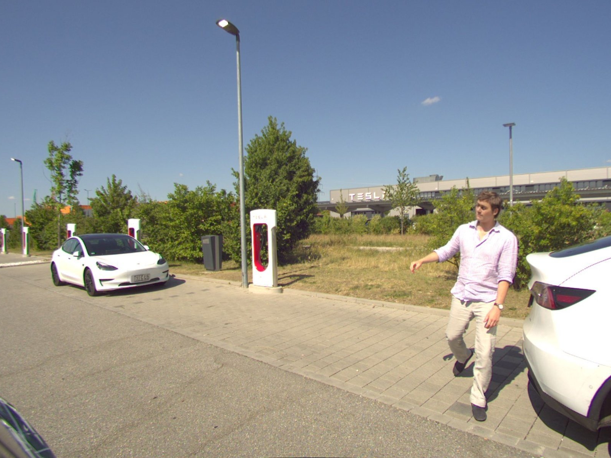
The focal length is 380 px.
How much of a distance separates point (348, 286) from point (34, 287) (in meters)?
9.07

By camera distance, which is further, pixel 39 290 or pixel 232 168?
pixel 232 168

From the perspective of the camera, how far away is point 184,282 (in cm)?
1060

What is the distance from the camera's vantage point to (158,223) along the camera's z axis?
16307 mm

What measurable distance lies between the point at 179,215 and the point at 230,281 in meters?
5.97

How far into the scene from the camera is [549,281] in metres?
2.64

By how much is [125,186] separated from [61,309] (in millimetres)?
26762

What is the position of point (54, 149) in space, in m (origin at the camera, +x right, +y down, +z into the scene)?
(-13.16, -4.09, 20.28)

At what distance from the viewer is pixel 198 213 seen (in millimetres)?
14525

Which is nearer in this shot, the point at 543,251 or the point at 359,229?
the point at 543,251

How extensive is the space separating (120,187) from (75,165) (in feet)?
37.4

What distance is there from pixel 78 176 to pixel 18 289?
12.9 metres

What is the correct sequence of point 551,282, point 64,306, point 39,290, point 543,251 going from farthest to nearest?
point 39,290
point 64,306
point 543,251
point 551,282

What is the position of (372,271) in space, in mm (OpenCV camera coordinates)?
(1800, 1106, 10209)

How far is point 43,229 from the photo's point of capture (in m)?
30.9

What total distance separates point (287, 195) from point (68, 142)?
14.7m

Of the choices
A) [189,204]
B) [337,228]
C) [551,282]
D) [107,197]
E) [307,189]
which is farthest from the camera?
[107,197]

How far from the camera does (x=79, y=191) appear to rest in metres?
22.0

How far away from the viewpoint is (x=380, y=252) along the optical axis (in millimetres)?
15435

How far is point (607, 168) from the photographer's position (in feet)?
178

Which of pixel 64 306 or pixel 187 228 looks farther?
pixel 187 228

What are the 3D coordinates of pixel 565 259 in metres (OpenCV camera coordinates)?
(1.81, 0.20, 2.61)

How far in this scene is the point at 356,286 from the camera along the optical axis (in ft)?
25.9
